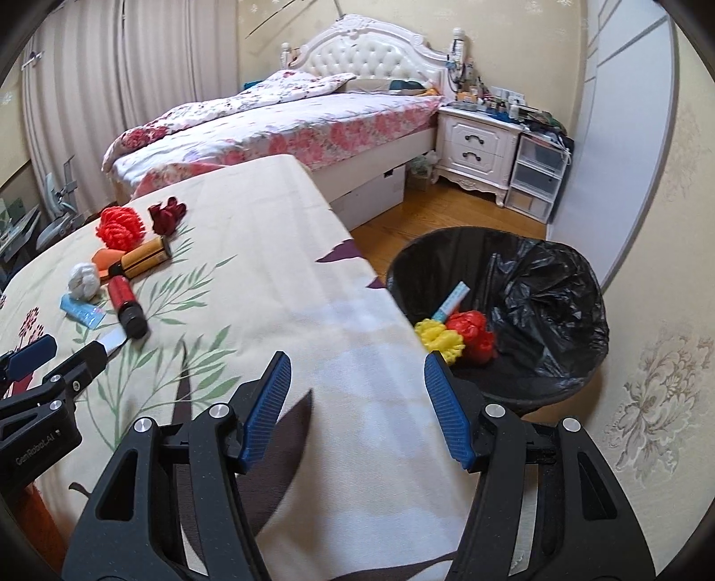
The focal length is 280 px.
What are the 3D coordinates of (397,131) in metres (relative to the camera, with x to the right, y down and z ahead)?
(0.190, -0.774, 1.189)

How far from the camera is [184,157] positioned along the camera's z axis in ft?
1.729

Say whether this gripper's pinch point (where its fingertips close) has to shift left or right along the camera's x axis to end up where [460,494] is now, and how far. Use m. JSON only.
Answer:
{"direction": "right", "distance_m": 0.044}

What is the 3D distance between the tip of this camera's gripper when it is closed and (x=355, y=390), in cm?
1.5

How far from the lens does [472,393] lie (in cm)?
8.5

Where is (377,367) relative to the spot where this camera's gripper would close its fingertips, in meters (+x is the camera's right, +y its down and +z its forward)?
(0.009, 0.005, 0.011)

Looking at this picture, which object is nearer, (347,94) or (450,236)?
(450,236)

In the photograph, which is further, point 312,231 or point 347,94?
point 347,94

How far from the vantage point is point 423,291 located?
1.175 feet

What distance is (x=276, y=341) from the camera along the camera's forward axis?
0.497 ft

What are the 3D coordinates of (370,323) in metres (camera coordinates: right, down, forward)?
(0.006, 0.021, 0.160)

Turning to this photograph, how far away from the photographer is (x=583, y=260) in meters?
0.269

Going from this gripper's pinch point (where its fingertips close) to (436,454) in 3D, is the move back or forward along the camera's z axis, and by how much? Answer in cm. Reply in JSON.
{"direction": "back", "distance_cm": 2.3}

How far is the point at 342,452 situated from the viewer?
10.8cm

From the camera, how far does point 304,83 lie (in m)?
1.763

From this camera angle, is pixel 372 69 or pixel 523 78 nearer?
pixel 523 78

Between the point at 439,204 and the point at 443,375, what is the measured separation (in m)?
1.603

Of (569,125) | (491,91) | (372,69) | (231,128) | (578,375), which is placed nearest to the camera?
(578,375)

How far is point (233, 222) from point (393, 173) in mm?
1253

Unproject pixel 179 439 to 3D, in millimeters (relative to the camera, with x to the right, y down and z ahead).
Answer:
(-56, 47, 63)

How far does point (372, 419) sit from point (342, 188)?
3.533 ft

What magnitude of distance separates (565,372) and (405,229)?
1.193 m

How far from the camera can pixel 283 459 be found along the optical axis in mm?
105

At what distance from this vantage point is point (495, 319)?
337mm

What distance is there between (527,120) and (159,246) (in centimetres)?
184.0

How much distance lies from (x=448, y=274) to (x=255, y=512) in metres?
0.350

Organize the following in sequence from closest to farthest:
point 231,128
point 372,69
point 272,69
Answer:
point 231,128
point 372,69
point 272,69
